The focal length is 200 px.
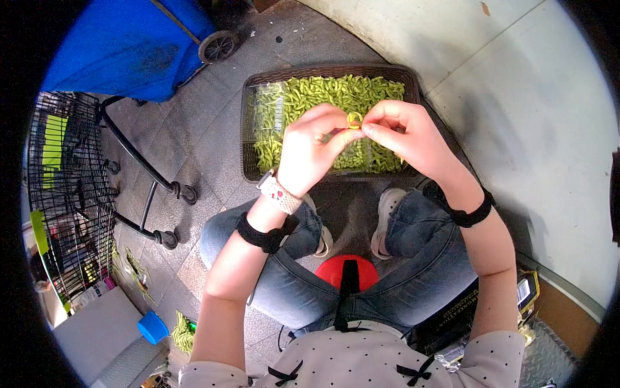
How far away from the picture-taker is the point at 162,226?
0.858 metres

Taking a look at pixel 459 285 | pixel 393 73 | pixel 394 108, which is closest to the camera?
pixel 394 108

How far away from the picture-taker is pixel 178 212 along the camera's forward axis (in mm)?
821

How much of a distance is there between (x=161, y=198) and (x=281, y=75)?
2.962 ft

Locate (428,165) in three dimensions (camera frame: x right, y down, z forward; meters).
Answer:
(0.109, -0.035, 0.187)

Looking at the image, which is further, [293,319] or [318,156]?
[293,319]

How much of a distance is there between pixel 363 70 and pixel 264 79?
0.370m

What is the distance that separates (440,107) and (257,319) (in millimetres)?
1292

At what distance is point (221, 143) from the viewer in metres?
0.746

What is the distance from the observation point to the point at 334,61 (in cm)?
66.4

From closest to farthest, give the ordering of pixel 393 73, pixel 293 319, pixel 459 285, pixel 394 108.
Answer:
pixel 394 108, pixel 459 285, pixel 293 319, pixel 393 73

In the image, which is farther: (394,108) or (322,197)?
(322,197)

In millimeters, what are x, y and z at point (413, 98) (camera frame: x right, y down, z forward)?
(341, -381, 635)

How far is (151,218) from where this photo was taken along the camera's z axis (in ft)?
2.854

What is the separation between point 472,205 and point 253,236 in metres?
0.274

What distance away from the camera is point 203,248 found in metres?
0.281

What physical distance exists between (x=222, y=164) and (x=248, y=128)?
0.219 metres

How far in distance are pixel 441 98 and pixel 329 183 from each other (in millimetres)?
535

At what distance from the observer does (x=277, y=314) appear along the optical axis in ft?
1.182

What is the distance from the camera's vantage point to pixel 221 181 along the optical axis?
2.511 ft

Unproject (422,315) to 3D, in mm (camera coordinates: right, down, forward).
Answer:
(225, 269, 356)

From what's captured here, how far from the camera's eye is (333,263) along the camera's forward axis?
2.517 feet

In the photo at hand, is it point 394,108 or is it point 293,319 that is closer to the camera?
point 394,108
